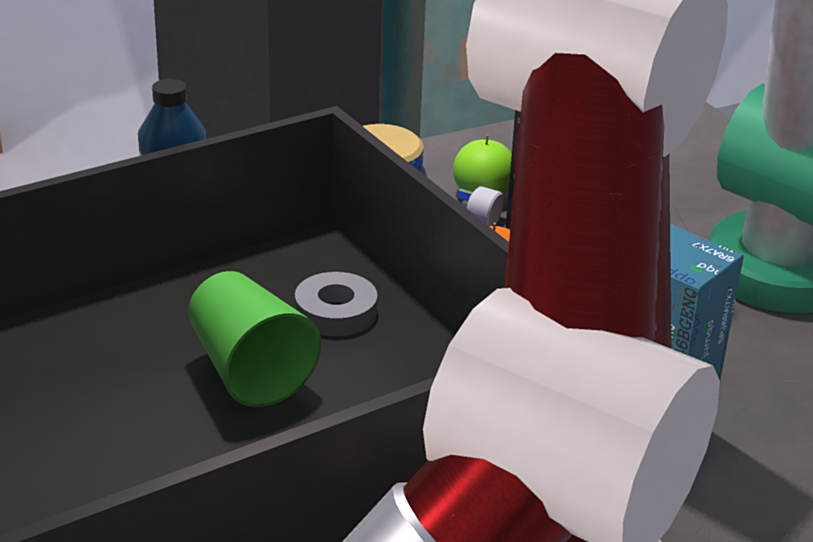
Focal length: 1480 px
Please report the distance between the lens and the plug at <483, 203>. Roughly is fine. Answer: about 140 centimetres
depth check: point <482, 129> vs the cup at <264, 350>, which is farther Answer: point <482, 129>
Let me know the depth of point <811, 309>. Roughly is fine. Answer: about 131 centimetres
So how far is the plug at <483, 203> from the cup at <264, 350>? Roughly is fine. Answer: about 30 centimetres
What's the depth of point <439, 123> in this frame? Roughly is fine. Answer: about 279 centimetres
